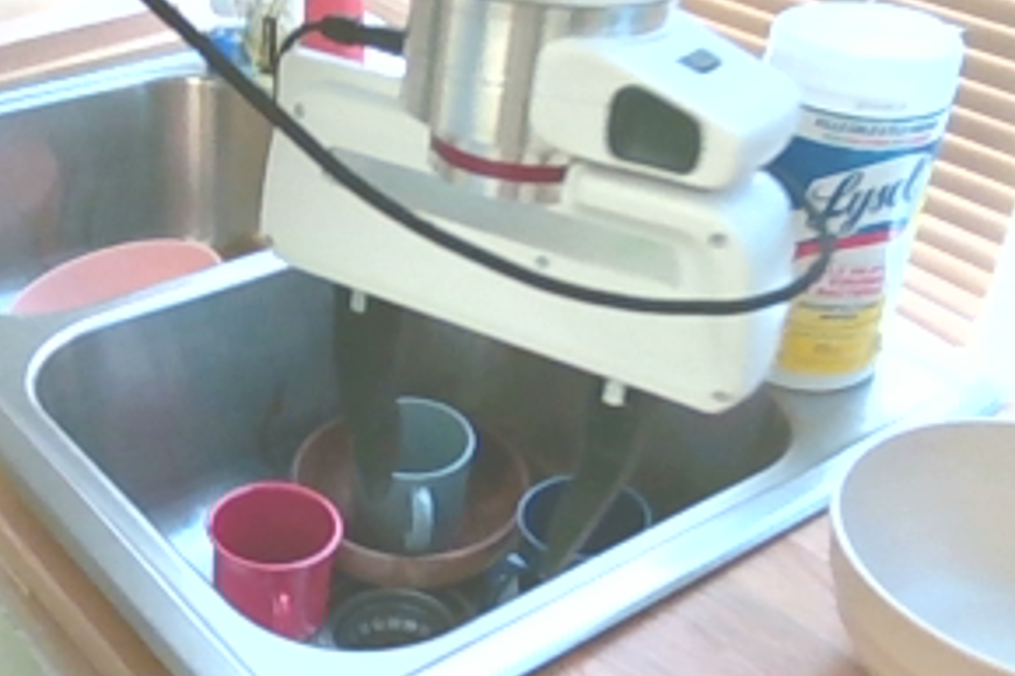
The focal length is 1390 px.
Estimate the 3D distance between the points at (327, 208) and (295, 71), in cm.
4.9
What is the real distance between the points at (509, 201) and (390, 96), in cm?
5.4
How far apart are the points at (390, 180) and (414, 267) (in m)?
0.031
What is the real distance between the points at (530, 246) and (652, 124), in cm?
6.8
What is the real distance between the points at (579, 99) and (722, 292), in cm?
7.5
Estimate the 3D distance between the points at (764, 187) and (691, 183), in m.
0.022
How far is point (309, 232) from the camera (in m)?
0.508
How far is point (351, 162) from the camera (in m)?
0.488
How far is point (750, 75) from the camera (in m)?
0.409
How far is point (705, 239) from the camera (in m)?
0.422
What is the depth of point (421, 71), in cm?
43.2
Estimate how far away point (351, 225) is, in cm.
49.6
